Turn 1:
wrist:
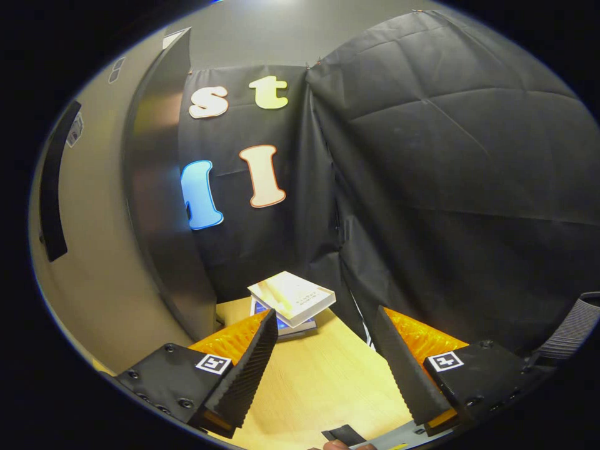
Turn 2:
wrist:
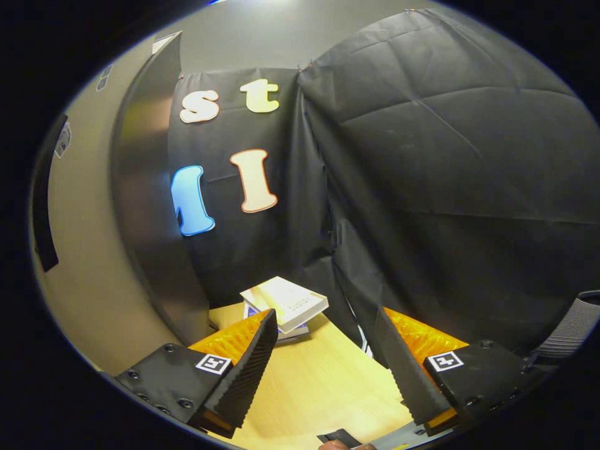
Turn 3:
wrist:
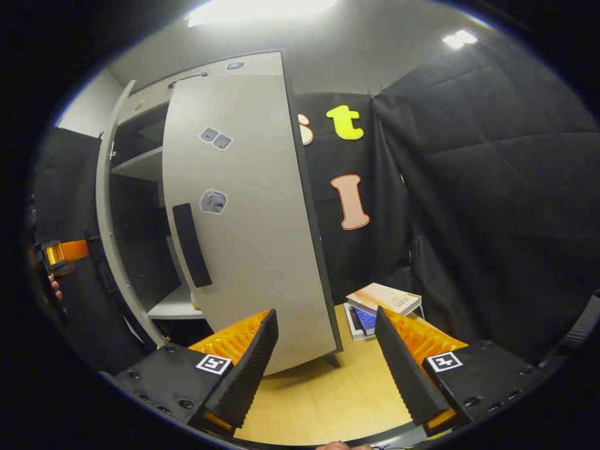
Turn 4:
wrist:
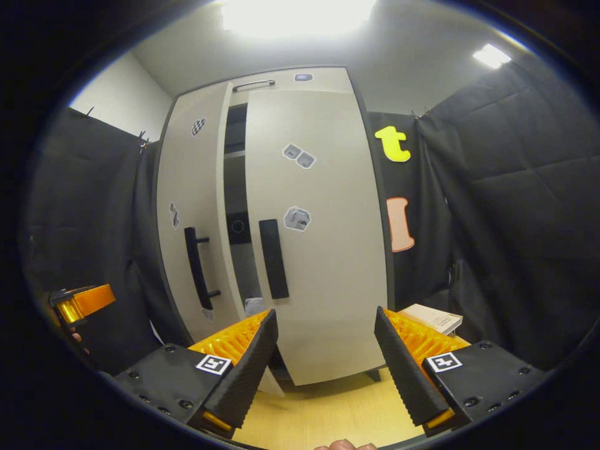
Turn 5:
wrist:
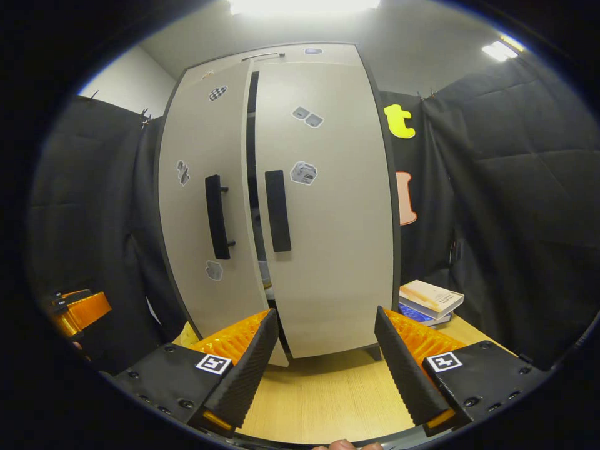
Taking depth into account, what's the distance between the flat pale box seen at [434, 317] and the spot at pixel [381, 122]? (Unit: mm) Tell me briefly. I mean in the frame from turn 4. That's roughly 1248 millimeters.
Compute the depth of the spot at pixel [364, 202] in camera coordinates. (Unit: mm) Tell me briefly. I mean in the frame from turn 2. I'd say 742 millimeters.
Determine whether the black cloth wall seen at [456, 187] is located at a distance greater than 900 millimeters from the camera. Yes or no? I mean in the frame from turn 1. No.
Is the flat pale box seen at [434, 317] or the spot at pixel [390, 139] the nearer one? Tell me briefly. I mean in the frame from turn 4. The flat pale box seen at [434, 317] is the nearer one.
